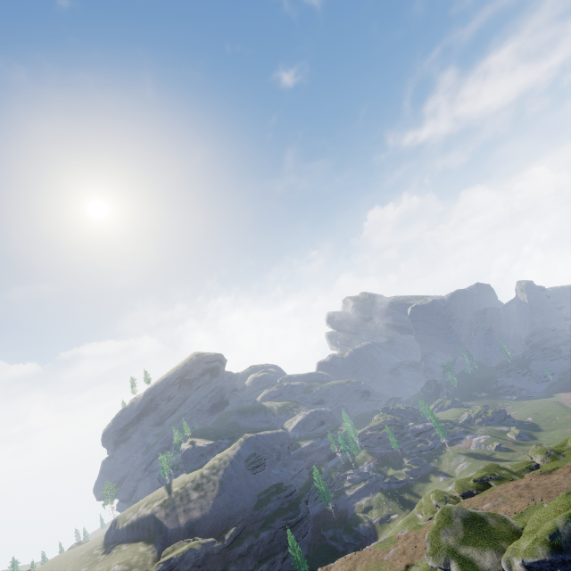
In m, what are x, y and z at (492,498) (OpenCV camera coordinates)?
(31.09, 32.03, 42.97)

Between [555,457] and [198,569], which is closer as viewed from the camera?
[555,457]

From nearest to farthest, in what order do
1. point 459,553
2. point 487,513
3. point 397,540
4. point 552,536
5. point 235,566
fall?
point 552,536, point 459,553, point 487,513, point 397,540, point 235,566

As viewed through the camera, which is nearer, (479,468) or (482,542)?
(482,542)

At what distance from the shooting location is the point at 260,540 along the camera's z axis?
7662 cm

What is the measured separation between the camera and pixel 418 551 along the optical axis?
39094 millimetres

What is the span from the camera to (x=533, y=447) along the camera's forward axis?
52.7 meters

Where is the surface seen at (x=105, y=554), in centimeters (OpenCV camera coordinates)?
(-5006, 7490, 7950)

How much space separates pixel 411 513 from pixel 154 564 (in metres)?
64.0

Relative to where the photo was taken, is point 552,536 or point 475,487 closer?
point 552,536

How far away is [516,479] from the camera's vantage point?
46.1 meters

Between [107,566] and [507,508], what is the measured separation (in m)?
91.0

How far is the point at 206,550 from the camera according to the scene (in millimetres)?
70188

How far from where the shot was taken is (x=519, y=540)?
84.9 feet

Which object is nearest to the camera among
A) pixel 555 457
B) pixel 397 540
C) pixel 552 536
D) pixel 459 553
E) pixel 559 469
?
pixel 552 536

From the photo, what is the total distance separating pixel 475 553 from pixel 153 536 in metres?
87.8

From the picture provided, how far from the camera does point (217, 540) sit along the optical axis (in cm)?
7538

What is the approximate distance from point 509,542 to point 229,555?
73190 millimetres

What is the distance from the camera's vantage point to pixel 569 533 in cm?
2356

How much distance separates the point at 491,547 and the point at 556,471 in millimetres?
30145

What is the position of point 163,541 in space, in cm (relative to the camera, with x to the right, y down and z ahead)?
(-3303, 6933, 7744)

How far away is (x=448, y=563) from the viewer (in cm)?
2784

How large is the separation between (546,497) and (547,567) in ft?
73.0
